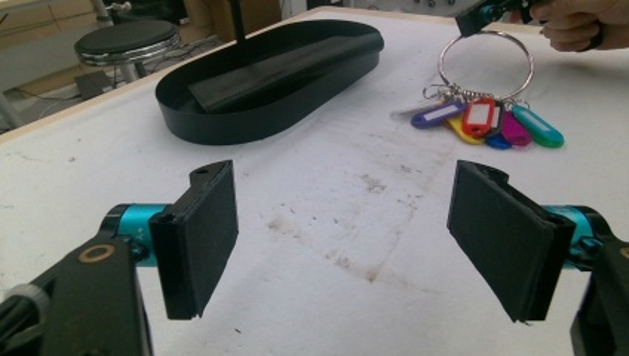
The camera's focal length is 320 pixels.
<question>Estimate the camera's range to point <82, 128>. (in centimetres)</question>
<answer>approx. 32.5 cm</answer>
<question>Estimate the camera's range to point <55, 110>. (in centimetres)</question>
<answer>approx. 181.9 cm</answer>
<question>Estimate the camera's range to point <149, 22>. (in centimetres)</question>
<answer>approx. 112.5 cm</answer>
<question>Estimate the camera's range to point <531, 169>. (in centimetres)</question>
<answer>approx. 23.4 cm</answer>
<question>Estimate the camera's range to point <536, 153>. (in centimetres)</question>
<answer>approx. 24.7 cm</answer>
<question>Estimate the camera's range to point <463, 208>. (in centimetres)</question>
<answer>approx. 10.0 cm</answer>
